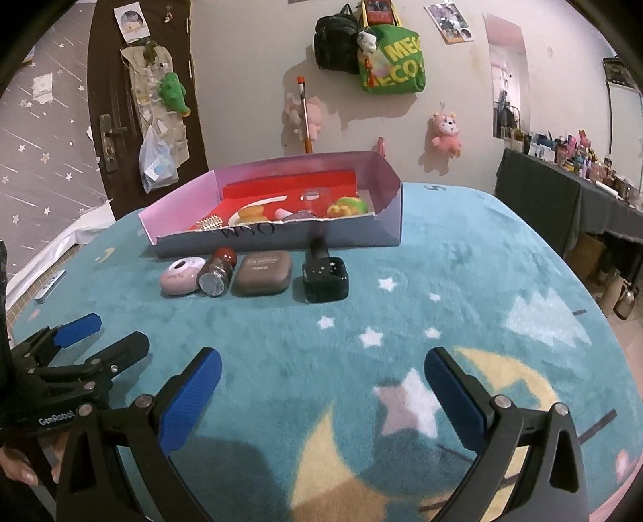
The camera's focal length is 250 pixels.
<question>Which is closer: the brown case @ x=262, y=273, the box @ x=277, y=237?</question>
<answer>The brown case.</answer>
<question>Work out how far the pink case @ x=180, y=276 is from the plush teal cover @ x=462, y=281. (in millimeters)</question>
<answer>About 254 mm.</answer>
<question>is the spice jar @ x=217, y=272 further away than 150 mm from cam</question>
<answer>Yes.</answer>
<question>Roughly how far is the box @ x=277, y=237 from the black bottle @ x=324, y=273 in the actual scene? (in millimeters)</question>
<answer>About 84 mm.</answer>
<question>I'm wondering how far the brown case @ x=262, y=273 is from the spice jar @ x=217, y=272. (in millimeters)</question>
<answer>About 40 mm.</answer>
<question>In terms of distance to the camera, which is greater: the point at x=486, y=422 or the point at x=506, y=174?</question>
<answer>The point at x=506, y=174.</answer>
